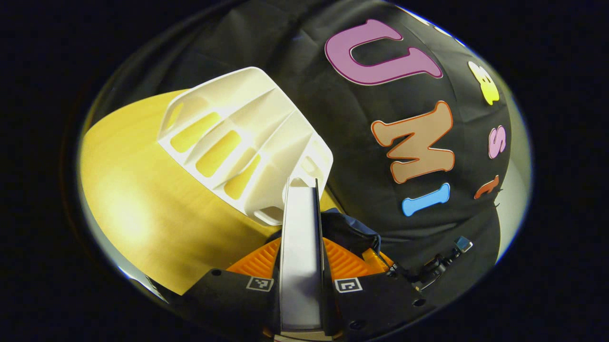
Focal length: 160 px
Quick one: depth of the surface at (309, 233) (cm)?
12.3
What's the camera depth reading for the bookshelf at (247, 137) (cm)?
39.1
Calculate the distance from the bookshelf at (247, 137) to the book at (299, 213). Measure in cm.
33.4
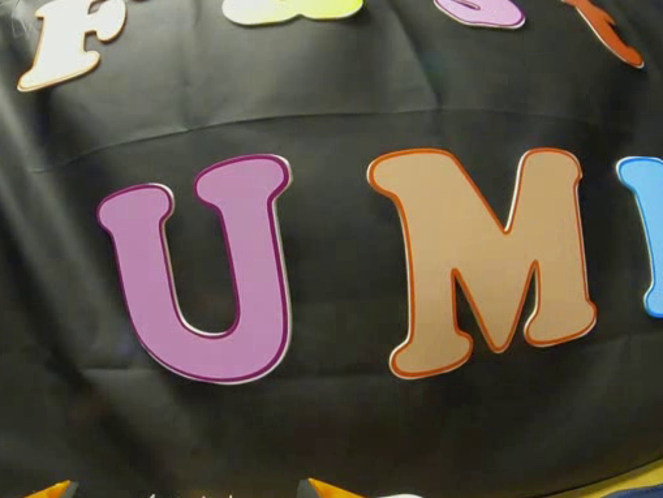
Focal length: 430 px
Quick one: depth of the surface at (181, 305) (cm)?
51.8
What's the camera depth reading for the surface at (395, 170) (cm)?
49.7
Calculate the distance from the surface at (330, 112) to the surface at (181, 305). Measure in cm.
35.9
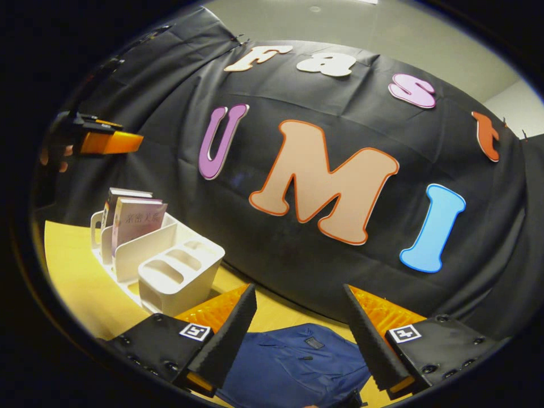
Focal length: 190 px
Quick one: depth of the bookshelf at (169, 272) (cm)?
31.6
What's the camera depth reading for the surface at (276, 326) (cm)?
45.0
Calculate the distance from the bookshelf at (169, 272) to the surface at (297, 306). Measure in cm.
48.7
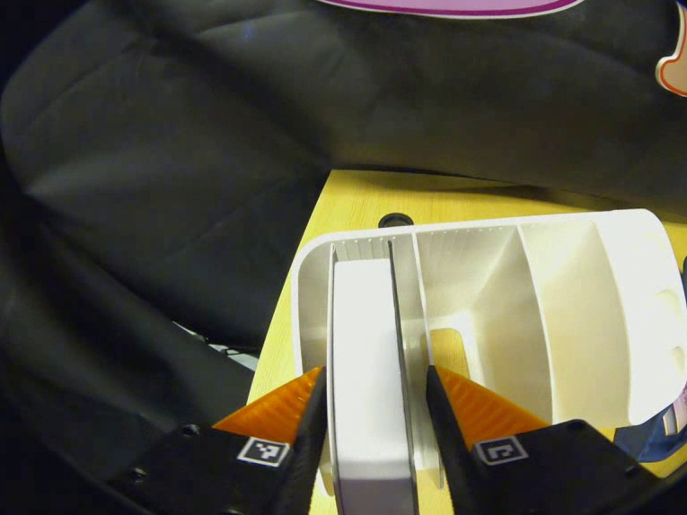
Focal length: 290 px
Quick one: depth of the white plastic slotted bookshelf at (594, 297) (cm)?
18.0
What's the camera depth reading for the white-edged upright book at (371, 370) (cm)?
11.7
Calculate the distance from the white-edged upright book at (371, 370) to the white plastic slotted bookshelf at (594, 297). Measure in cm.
21.9
